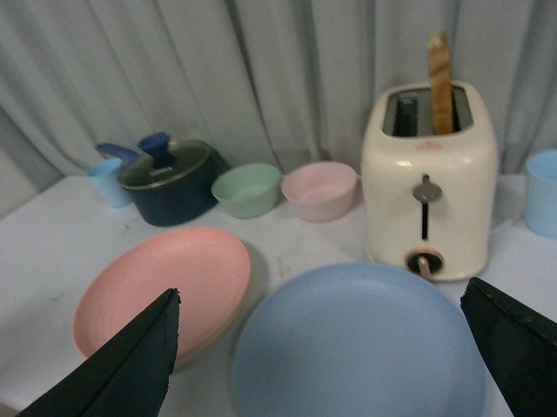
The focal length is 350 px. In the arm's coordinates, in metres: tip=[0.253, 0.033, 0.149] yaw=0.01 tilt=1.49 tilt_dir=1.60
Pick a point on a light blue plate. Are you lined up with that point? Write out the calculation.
Light blue plate: at (357, 348)
Where the gripper would land, going straight down: below the picture
Error right in the picture ~ 0.018 m
Error up in the picture ~ 0.134 m
Picture right, in the arm's axes = (cos(yaw), sin(yaw)) = (cos(0.01), sin(0.01)) = (1.000, 0.010)
Picture up, in the arm's axes = (-sin(yaw), cos(yaw)) = (-0.010, 1.000)
Move = error right * picture right + error up * picture up = 0.018 * (1.000, 0.010) + 0.134 * (-0.010, 1.000) = (0.017, 0.134) m
Goal = tip + move = (0.253, 0.033) + (0.017, 0.134) = (0.270, 0.167) m
Distance to move = sqrt(0.017**2 + 0.134**2) = 0.135 m
Lined up (within 0.02 m)? 0.135 >= 0.02, so no
